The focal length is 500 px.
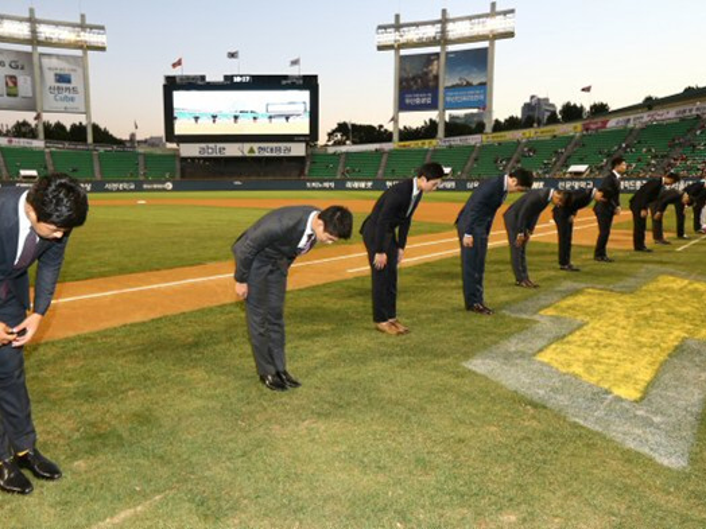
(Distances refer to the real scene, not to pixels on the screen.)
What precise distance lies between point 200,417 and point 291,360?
152 cm

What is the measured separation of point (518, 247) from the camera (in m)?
8.98

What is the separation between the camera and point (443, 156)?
59.7 m

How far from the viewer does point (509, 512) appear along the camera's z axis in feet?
9.86

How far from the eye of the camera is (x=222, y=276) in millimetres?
9730

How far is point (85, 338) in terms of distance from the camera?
5.97m

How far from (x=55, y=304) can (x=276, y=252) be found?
16.1ft

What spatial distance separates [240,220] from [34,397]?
57.9ft

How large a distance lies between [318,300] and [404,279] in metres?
2.38

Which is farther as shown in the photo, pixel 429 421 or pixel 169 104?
pixel 169 104

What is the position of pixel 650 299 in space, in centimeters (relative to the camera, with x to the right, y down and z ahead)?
(472, 56, 826)

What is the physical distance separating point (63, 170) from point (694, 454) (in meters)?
62.0

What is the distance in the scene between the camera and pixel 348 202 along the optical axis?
34823mm

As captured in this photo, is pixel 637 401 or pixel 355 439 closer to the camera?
pixel 355 439

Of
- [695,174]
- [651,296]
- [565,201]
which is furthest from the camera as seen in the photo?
[695,174]

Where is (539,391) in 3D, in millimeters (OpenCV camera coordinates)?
(1723, 1175, 4749)

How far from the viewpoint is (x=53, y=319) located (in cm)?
670

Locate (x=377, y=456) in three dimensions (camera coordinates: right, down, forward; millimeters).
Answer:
(173, 1366, 3562)

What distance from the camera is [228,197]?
4191 cm

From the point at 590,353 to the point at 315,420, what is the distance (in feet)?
11.3

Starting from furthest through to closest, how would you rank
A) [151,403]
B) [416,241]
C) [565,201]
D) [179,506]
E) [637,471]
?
[416,241], [565,201], [151,403], [637,471], [179,506]

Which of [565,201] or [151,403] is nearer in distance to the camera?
[151,403]

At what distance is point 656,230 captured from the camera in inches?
583
